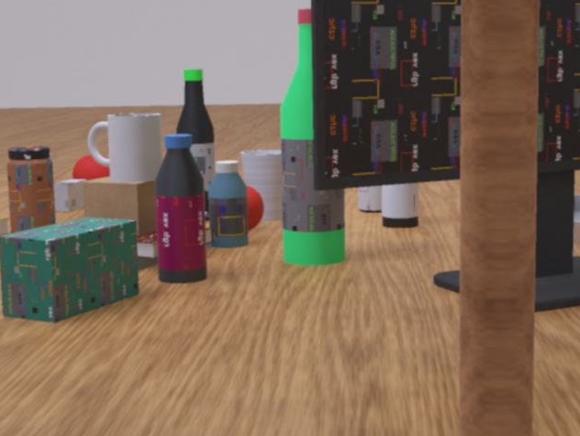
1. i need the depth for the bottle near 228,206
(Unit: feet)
4.5 feet.
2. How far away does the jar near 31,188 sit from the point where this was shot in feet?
4.7 feet.
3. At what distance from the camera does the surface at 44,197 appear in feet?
4.7 feet.
